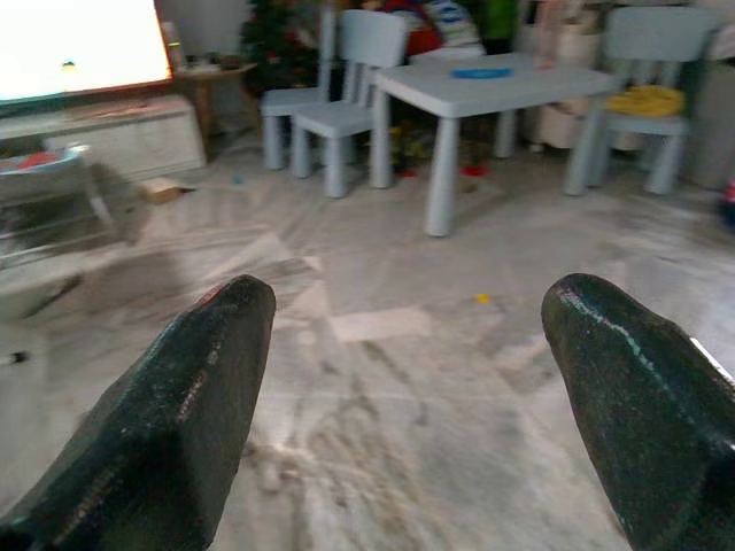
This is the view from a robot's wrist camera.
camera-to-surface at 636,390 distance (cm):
7.0
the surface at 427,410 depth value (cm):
103.7
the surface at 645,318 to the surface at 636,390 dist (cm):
1.3
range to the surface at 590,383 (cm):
8.2
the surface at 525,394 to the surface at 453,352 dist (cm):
19.5
